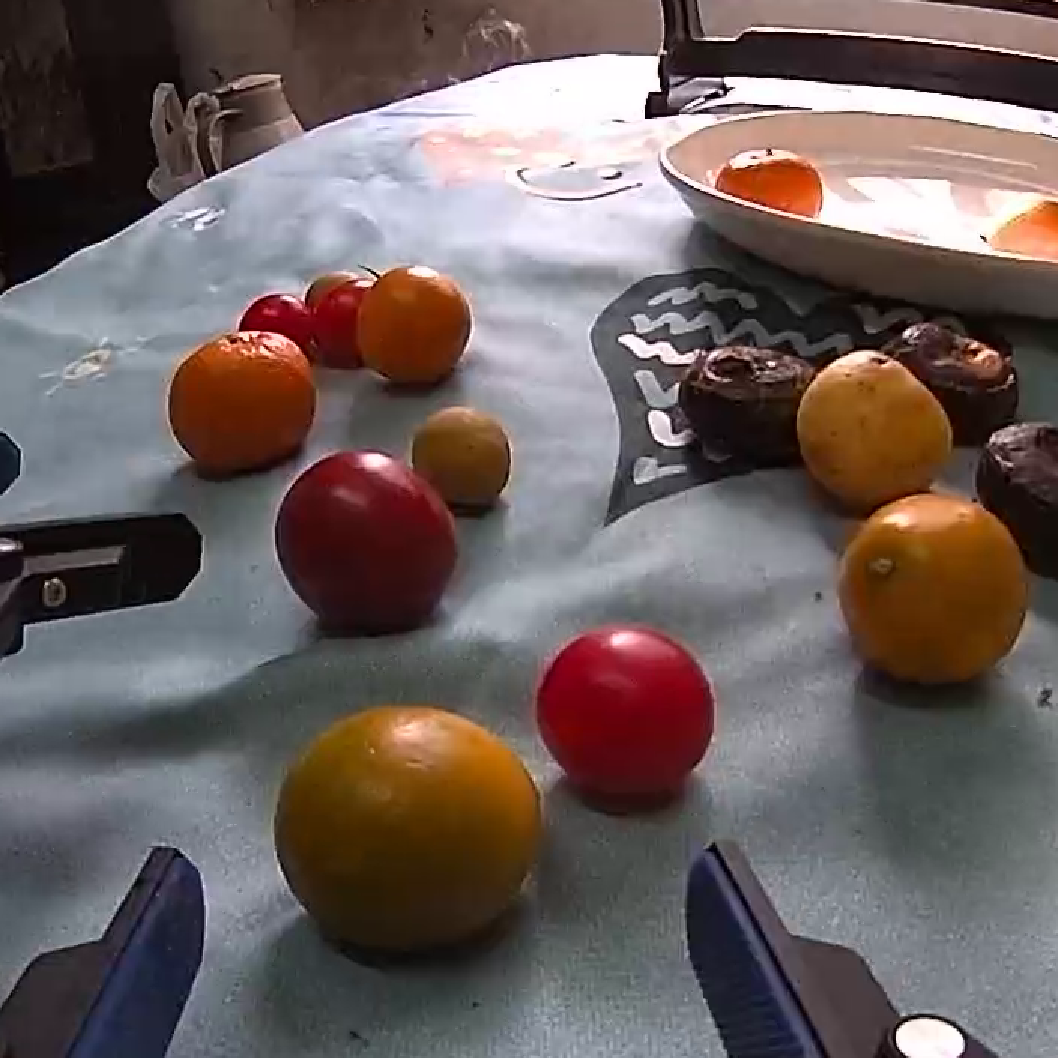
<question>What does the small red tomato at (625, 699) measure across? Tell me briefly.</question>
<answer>1.2 inches</answer>
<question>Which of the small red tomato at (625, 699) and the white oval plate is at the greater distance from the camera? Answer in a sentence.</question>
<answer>I'd go with the white oval plate.</answer>
